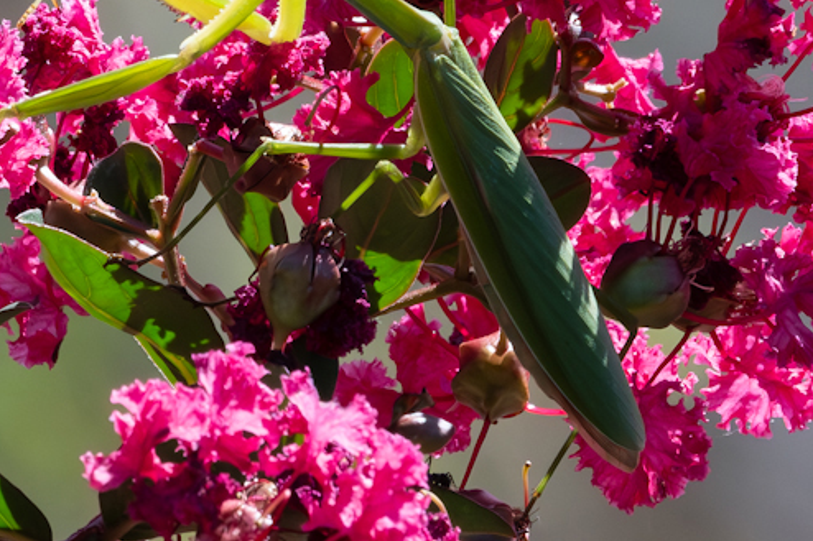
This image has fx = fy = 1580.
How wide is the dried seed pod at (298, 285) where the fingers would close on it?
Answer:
1.0 cm
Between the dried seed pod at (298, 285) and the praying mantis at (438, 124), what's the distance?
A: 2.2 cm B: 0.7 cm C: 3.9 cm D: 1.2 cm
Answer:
C
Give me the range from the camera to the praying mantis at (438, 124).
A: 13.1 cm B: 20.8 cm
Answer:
B
